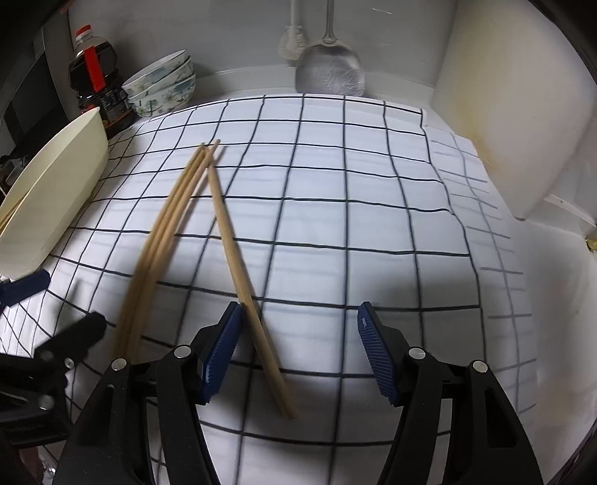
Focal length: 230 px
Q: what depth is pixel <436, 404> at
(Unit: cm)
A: Looks like 4.7 centimeters.
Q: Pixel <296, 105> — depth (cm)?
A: The camera is 22.2 centimeters from pixel <296, 105>.
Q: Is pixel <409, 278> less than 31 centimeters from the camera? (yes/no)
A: yes
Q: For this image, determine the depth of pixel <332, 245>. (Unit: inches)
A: About 5.7 inches.
